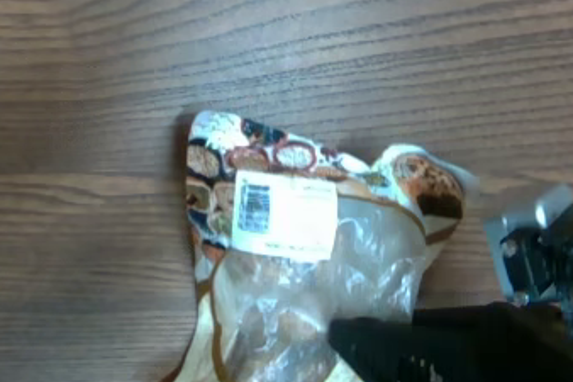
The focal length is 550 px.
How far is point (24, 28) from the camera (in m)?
0.301
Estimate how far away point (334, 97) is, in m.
0.320
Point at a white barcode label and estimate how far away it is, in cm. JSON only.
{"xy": [285, 206], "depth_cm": 26.7}
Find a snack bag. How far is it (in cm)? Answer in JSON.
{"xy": [322, 228], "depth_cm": 26.9}
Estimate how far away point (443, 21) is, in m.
0.325
